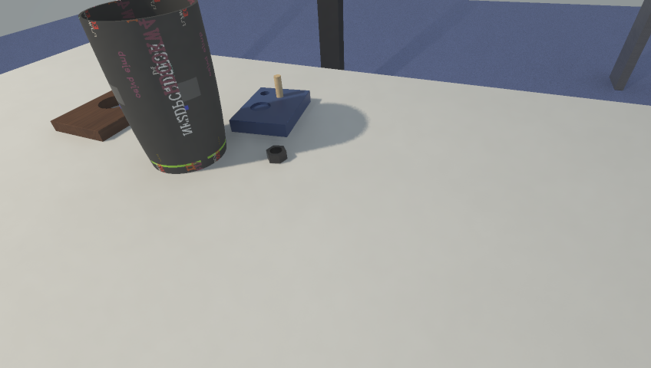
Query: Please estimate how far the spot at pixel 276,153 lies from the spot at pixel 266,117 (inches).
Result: 2
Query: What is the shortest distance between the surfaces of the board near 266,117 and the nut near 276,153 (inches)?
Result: 1
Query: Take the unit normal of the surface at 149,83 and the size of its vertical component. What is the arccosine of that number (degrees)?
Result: 89
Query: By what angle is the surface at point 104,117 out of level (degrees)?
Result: 0
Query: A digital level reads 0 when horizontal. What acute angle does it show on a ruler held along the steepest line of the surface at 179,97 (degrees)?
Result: 88
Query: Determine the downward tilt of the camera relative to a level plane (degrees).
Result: 39
